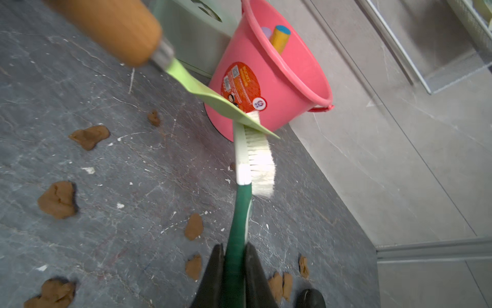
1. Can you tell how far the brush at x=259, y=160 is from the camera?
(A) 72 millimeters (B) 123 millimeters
B
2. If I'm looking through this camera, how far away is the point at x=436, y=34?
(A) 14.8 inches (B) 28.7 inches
A
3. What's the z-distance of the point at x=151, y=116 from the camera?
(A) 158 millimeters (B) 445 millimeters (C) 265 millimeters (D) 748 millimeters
C
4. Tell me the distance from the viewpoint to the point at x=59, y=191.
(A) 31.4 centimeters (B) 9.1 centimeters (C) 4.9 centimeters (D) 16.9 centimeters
D
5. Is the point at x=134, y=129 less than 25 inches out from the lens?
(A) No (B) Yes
B
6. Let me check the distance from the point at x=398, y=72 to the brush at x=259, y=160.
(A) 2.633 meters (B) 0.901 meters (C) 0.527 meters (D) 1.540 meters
C
